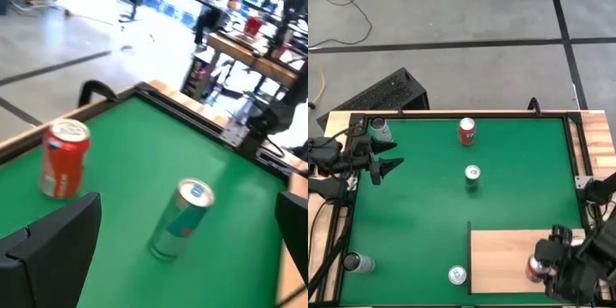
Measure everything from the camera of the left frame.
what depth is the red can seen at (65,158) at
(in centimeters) 38.8 cm
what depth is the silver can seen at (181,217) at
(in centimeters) 37.2 cm
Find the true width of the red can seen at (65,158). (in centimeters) 5.8 cm
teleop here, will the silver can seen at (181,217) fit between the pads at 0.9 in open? no
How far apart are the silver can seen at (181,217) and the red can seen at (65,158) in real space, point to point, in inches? 7.1 in
